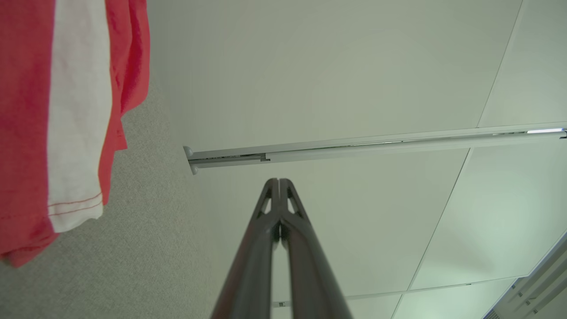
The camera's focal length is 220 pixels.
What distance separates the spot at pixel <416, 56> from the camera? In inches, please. 21.6in
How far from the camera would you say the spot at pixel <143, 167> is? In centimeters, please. 24.3cm
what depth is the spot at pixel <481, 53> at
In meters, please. 0.545m
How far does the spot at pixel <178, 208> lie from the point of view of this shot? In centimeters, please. 31.6cm
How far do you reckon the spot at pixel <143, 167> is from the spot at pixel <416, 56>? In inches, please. 25.1in
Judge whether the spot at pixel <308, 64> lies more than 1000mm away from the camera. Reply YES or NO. NO
